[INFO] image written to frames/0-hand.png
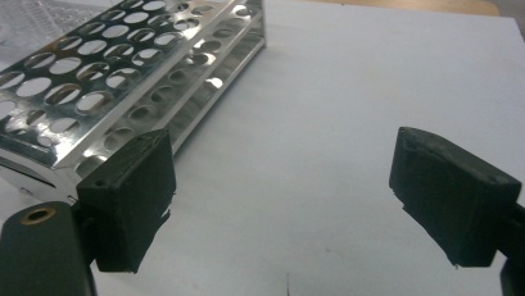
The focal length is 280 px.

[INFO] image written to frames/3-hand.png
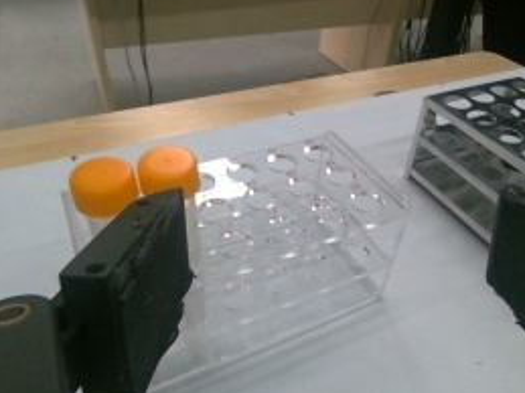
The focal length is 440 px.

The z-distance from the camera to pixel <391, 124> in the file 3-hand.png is 16.7 inches.
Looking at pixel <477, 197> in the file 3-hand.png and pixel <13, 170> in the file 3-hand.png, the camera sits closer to pixel <477, 197> in the file 3-hand.png.
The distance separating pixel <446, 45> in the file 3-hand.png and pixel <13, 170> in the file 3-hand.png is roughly 57.3 inches.
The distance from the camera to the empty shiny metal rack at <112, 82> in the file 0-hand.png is 6.4 inches.
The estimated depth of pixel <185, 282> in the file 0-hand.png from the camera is 6.2 inches.
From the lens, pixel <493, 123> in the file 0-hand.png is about 8.5 inches away.
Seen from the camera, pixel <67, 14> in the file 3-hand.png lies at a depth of 108.6 inches.
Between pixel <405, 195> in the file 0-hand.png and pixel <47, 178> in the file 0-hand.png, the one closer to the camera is pixel <405, 195> in the file 0-hand.png.
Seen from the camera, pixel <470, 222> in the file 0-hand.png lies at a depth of 2.7 inches.
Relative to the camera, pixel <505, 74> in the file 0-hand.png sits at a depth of 9.9 inches.
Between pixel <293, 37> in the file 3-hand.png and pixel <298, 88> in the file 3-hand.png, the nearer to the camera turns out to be pixel <298, 88> in the file 3-hand.png.
